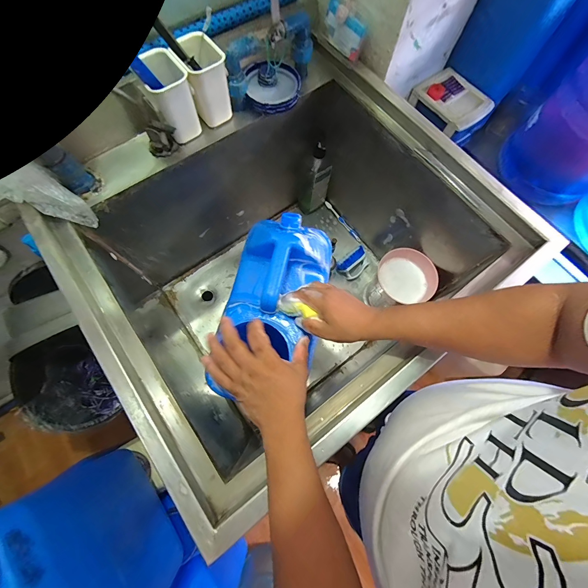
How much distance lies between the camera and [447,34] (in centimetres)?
60.8

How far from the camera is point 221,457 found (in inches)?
16.78

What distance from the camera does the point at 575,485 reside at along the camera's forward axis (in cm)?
16.7

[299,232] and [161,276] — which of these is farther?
[161,276]

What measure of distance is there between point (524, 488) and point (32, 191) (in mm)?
691

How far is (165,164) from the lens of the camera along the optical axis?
541 millimetres

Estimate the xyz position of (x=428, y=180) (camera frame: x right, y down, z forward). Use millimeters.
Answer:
(274, -231, 569)

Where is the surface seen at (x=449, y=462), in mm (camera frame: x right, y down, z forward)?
(141, 152, 252)

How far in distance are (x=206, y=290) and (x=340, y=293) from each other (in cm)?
55.9

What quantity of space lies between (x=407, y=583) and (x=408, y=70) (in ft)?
2.76

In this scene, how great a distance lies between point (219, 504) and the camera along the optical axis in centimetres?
36.9

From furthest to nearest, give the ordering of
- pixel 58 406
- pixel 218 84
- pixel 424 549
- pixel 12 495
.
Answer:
pixel 12 495 > pixel 58 406 > pixel 218 84 > pixel 424 549

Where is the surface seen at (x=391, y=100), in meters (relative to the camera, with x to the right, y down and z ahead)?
(0.196, -0.390, 0.562)

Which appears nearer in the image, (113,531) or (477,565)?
(477,565)

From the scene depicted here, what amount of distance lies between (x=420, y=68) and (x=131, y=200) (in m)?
0.69

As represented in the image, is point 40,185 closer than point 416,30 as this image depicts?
Yes

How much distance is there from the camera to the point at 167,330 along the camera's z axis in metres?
0.77

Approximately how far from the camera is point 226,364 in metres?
0.35

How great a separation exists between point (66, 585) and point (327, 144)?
960mm

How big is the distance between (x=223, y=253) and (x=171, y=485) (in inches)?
26.37

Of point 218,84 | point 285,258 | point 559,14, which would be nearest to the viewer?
point 285,258

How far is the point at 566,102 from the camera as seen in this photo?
59.9 centimetres

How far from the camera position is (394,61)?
56.9cm
